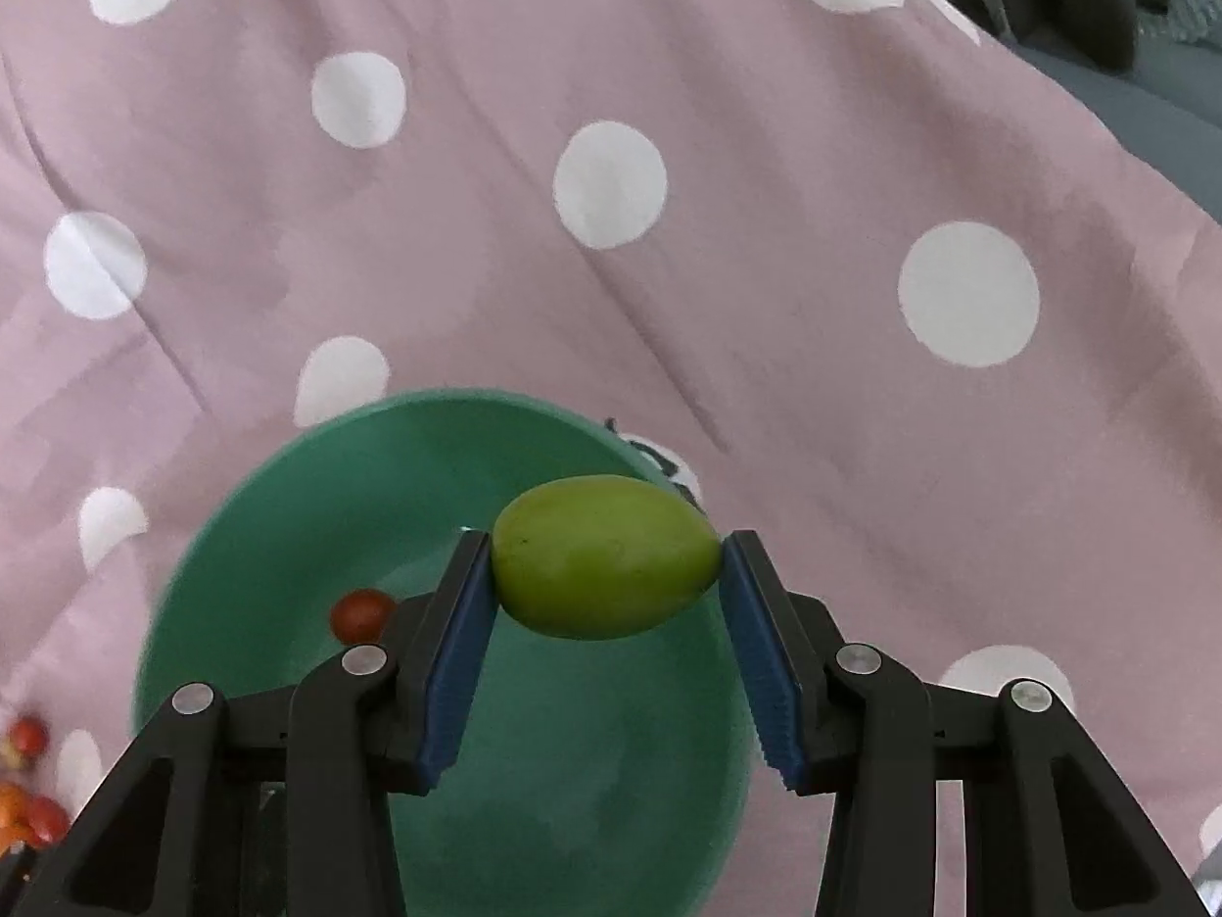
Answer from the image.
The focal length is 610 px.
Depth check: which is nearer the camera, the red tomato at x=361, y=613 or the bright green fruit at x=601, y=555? bright green fruit
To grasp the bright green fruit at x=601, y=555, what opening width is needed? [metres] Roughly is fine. 0.03
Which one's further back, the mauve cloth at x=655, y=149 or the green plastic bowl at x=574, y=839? mauve cloth
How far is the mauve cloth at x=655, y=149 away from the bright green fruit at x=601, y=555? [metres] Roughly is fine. 0.25
